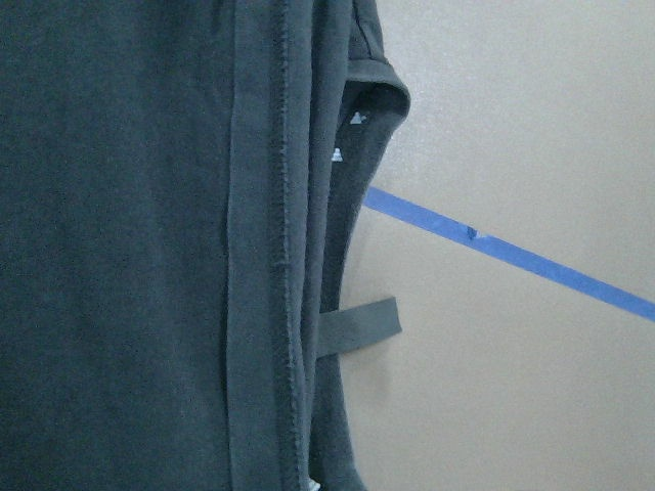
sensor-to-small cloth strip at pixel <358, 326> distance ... 19.4 cm
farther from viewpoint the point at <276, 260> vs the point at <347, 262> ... the point at <347, 262>
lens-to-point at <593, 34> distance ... 27.5 cm
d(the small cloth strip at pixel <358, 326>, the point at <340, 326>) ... 0.9 cm
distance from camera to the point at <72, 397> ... 15.0 cm
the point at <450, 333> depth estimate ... 21.4 cm
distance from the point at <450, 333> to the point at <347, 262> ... 5.9 cm
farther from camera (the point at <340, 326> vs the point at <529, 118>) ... the point at <529, 118>
